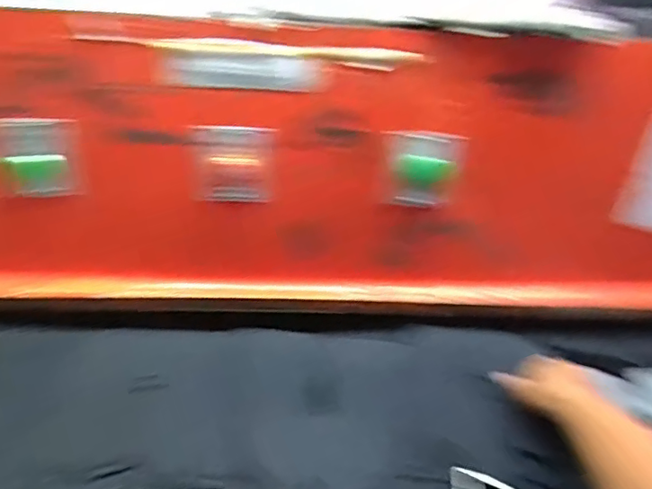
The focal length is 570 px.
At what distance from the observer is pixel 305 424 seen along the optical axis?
0.612 meters

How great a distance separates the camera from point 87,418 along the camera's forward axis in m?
0.625

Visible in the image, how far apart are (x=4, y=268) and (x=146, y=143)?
244 millimetres

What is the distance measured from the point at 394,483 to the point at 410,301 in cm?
25.2

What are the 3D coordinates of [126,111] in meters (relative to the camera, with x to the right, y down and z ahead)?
(-0.219, -0.146, 0.612)

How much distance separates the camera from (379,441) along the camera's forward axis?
0.618m

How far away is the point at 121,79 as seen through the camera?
59.0 cm

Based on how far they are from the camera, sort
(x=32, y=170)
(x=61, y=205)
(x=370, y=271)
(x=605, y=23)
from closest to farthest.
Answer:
(x=605, y=23) < (x=32, y=170) < (x=61, y=205) < (x=370, y=271)

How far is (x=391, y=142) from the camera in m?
0.635

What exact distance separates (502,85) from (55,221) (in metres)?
0.585

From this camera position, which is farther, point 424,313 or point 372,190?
point 424,313

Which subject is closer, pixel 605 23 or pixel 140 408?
pixel 605 23

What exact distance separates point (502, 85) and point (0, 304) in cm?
67.8

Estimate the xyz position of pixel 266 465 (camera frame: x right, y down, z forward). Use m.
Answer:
(-0.063, 0.235, 0.605)

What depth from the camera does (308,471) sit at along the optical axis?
0.595m

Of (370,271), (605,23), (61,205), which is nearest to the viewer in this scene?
(605,23)

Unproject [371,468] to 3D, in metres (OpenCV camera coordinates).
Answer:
(0.047, 0.231, 0.593)

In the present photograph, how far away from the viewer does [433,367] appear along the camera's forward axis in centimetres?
73.5

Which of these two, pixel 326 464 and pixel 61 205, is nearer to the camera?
pixel 326 464

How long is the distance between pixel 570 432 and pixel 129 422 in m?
0.459

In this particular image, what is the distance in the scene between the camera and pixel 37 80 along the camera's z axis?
0.588 m

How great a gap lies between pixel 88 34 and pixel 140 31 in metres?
0.056

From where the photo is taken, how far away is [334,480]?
588 mm
